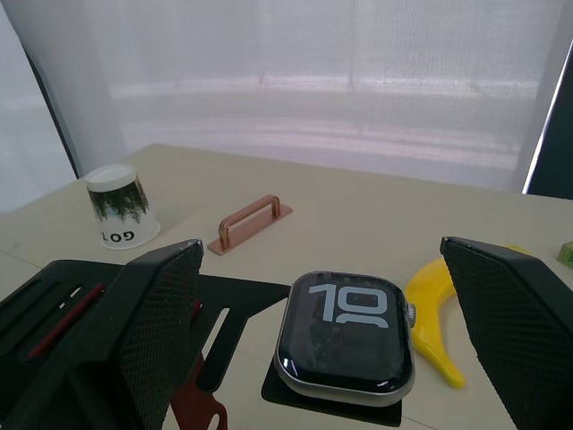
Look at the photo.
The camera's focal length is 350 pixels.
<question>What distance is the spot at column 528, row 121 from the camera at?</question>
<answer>0.596 meters, roughly.</answer>
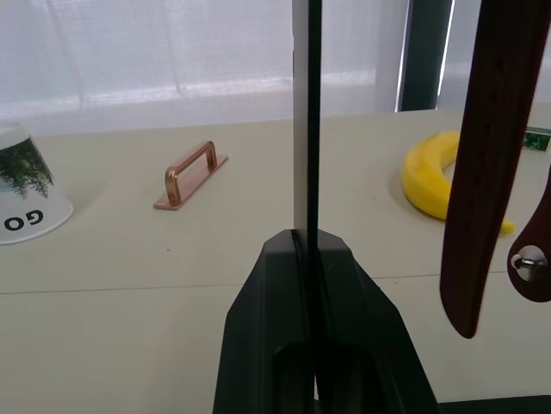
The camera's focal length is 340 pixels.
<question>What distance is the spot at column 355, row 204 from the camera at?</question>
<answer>0.309 meters, roughly.</answer>
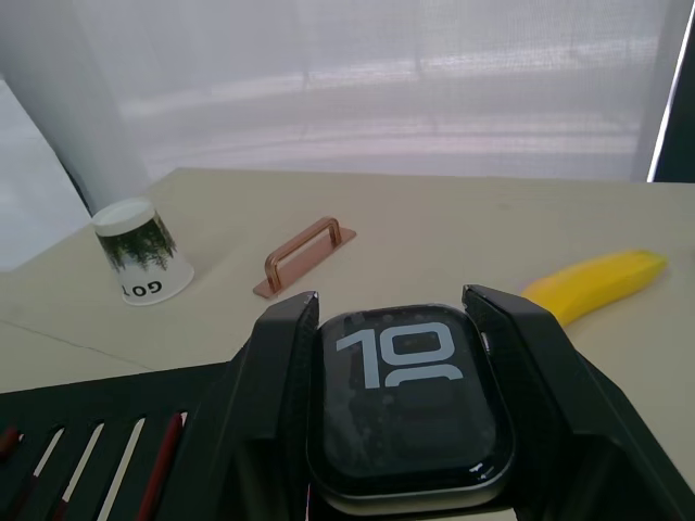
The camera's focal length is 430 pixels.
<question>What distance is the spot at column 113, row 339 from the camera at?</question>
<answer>0.394 meters, roughly.</answer>
